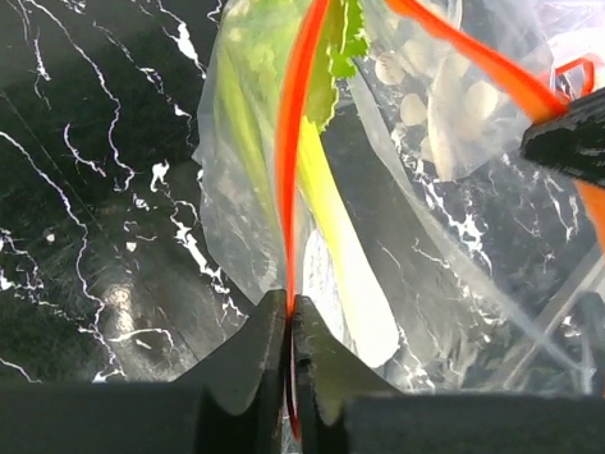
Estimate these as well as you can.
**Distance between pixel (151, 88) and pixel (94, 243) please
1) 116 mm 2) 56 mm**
1)

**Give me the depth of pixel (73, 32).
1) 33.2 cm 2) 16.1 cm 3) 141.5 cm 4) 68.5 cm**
1)

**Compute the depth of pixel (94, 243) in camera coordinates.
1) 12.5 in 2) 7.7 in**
1)

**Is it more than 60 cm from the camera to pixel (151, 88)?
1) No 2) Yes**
1)

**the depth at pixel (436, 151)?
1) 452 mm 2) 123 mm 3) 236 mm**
1)

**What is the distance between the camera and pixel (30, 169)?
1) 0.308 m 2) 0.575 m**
1)

